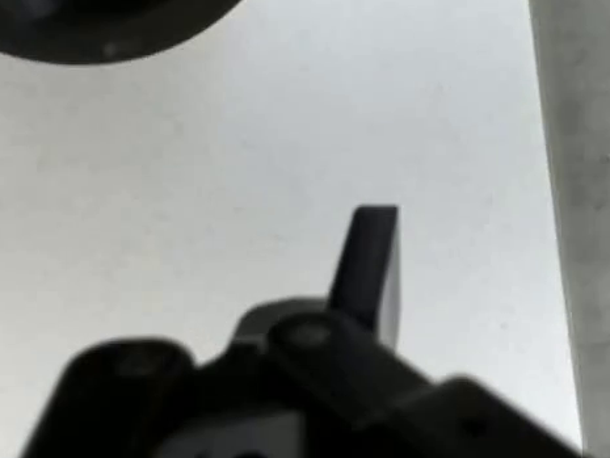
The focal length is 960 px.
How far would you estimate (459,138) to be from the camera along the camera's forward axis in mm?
413

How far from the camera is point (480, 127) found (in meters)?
0.407

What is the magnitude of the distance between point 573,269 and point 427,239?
3.655 ft

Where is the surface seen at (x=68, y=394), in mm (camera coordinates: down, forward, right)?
(17, 109, -24)

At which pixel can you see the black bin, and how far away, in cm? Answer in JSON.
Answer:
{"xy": [125, 34], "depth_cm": 25.1}

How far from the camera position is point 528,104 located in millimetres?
397

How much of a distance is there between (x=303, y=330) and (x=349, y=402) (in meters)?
0.016

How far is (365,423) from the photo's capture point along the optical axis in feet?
0.318

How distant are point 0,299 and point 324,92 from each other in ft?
0.681

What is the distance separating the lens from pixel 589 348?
1571mm

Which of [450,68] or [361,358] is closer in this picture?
[361,358]

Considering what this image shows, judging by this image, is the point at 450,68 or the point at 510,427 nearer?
the point at 510,427

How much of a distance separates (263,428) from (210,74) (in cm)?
32.1

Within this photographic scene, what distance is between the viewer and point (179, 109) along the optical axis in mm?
436

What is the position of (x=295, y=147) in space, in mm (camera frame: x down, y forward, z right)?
(-36, 433, -3)

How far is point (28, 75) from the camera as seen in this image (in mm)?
444

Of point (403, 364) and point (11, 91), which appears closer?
point (403, 364)

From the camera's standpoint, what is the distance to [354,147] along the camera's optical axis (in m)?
0.427
